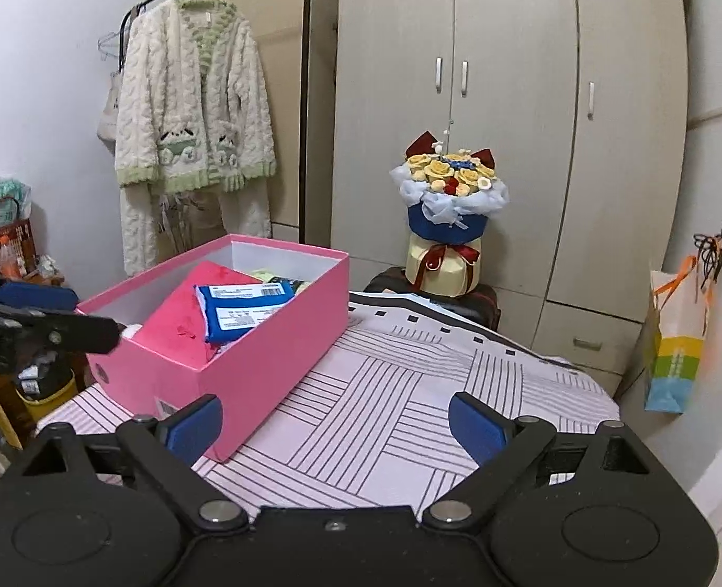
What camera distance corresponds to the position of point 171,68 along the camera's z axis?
90.6 cm

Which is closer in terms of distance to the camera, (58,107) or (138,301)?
(138,301)

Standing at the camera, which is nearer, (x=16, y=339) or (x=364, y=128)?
(x=16, y=339)

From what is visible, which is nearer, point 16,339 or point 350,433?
point 16,339

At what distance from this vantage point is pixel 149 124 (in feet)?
2.970

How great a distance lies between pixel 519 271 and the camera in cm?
108.1

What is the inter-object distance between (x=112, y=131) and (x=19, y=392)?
1056 mm

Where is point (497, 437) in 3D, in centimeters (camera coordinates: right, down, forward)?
(3.8, 3.9, 9.7)

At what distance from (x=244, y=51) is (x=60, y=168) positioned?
86.8 centimetres

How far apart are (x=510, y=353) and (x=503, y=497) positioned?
53.2cm

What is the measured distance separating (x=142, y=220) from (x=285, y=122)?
606 mm

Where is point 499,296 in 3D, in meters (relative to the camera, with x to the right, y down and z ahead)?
(0.421, 0.005, 1.129)

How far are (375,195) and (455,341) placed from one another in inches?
28.30

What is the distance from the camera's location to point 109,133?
4.119 ft

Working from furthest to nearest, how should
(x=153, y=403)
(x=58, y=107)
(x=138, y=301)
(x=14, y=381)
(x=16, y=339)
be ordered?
(x=58, y=107) → (x=14, y=381) → (x=138, y=301) → (x=153, y=403) → (x=16, y=339)

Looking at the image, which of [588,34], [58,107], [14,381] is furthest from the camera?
[58,107]

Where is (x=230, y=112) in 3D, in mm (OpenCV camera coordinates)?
(-422, -606, 1143)

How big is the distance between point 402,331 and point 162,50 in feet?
3.359

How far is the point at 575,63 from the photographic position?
79.6cm

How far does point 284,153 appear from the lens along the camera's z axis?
133.9 centimetres

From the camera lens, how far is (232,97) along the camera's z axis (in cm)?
112.4

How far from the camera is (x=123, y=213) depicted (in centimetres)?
101.5

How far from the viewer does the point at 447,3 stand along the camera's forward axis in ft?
2.810
